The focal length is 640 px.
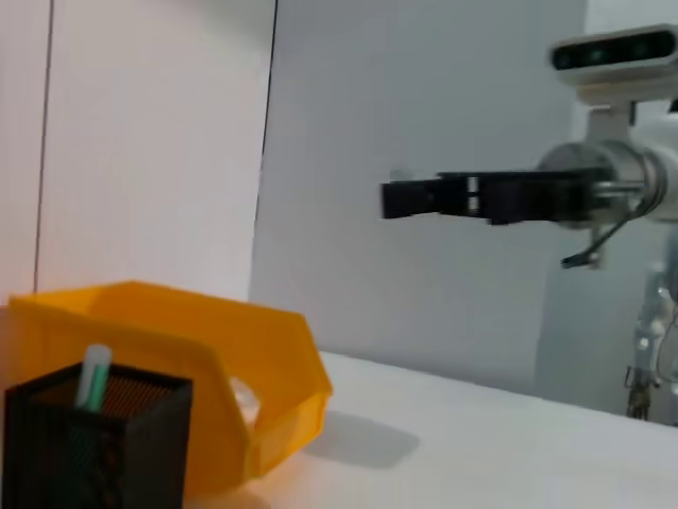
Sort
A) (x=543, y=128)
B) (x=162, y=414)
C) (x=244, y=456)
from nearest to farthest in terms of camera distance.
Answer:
(x=162, y=414) < (x=244, y=456) < (x=543, y=128)

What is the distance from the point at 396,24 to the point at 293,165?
227 millimetres

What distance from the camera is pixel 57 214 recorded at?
0.550 meters

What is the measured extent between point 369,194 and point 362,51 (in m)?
0.189

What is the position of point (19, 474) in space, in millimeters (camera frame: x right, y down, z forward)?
(-160, 111, 333)

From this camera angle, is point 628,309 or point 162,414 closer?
point 162,414

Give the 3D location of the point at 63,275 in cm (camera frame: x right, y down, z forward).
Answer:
(-23.4, 1.6, 56.5)

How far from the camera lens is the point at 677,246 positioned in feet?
6.431

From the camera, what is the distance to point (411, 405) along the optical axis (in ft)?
2.322

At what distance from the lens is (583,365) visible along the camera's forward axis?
2646 mm

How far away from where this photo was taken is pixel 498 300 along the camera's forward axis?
83.9 centimetres

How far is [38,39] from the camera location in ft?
1.664

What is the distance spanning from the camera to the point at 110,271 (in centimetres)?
62.5

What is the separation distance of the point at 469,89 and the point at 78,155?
49.1 centimetres

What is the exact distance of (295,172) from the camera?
0.891m

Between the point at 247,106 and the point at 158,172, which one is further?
the point at 247,106

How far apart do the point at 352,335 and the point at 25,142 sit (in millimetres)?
499
